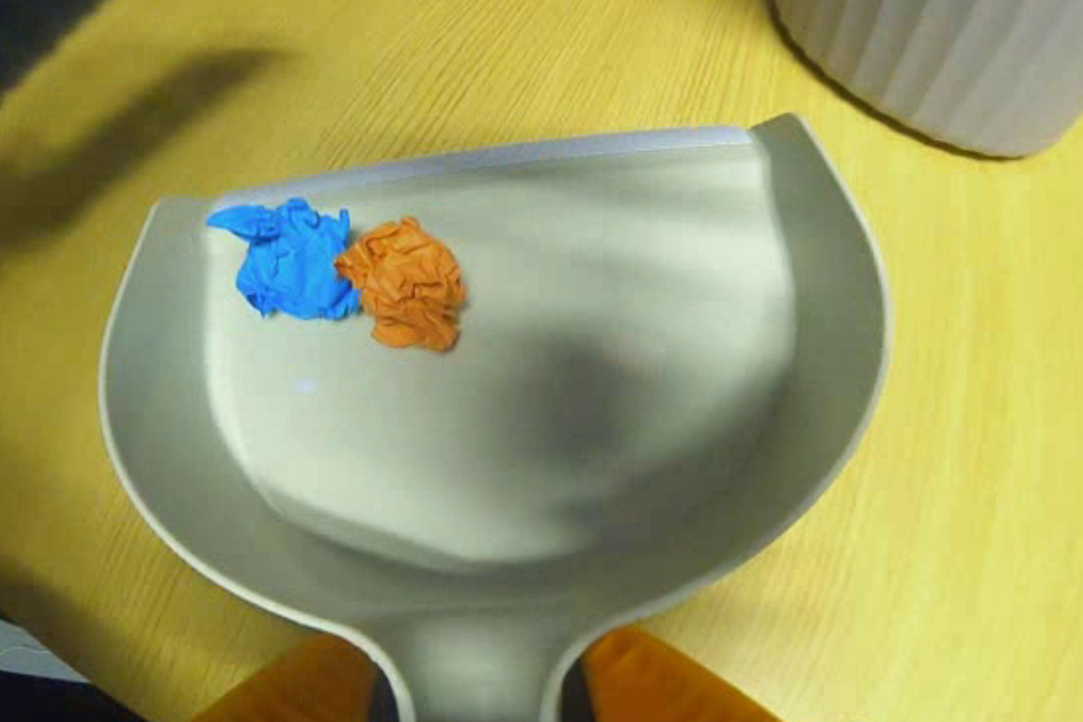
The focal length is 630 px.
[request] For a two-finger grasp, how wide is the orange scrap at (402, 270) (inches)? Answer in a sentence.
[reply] The width across the orange scrap at (402, 270) works out to 1.1 inches.
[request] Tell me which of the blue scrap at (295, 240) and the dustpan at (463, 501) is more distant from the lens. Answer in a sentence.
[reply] Between the blue scrap at (295, 240) and the dustpan at (463, 501), the more distant from the lens is the blue scrap.
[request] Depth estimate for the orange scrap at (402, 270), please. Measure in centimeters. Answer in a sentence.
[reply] The camera sees the orange scrap at (402, 270) at a depth of 17.0 centimeters.
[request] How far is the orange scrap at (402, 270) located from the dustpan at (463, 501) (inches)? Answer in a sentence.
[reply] The distance of the orange scrap at (402, 270) from the dustpan at (463, 501) is about 2.8 inches.
